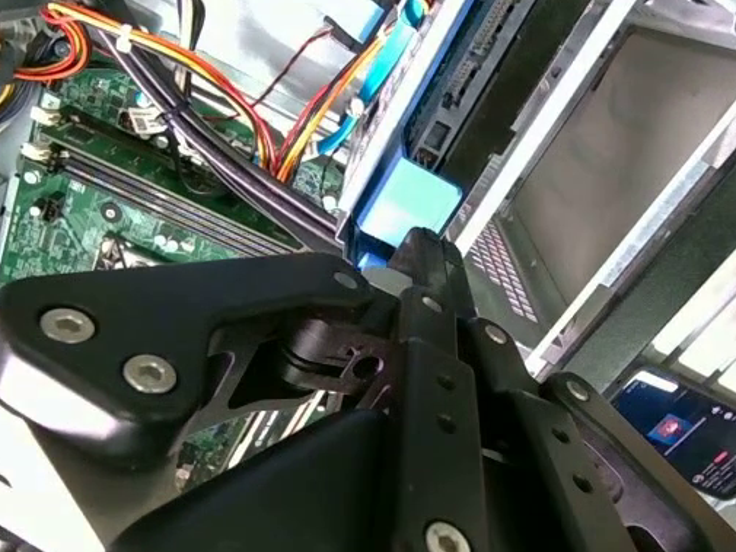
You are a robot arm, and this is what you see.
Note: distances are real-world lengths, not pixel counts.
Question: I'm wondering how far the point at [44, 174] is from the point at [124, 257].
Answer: Roughly 6 cm in a straight line.

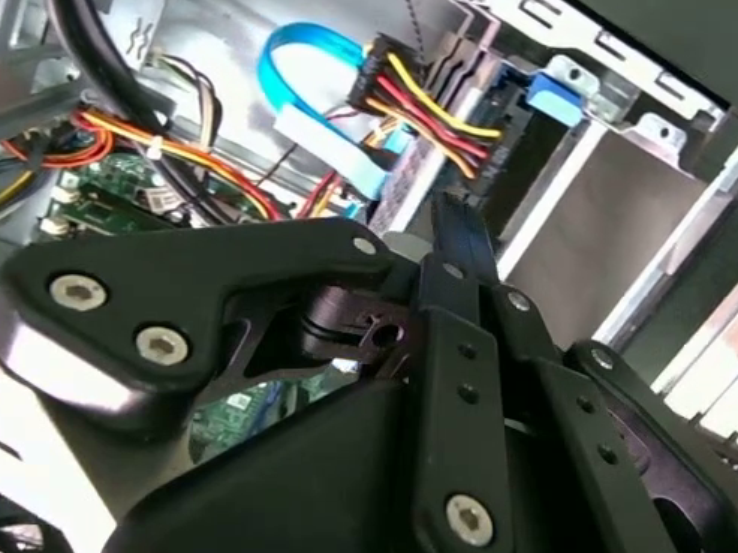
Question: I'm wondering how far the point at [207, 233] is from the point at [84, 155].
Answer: Roughly 24 cm in a straight line.

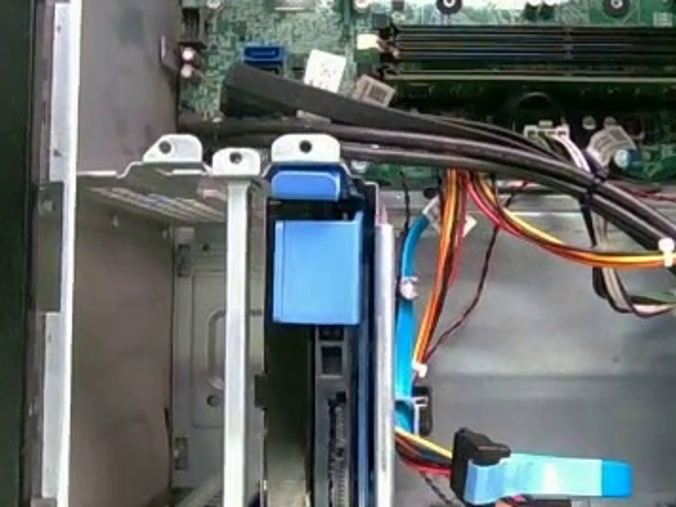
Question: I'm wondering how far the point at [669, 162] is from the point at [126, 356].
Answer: Roughly 24 cm in a straight line.

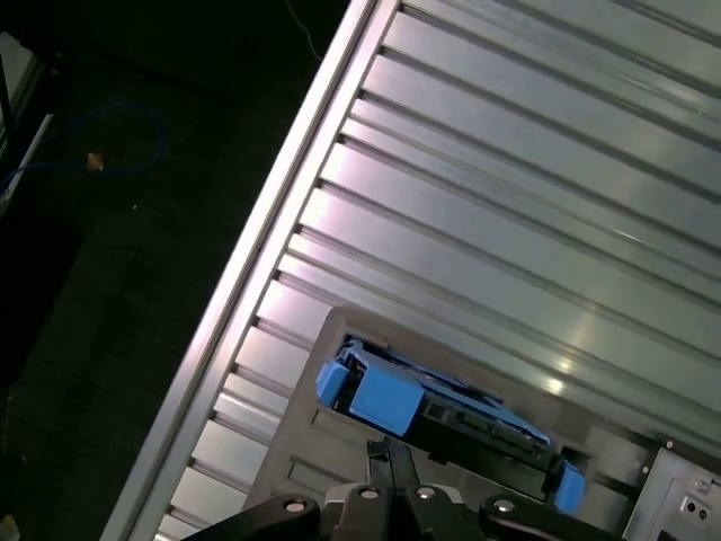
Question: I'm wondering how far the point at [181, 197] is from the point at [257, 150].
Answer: Roughly 23 cm in a straight line.

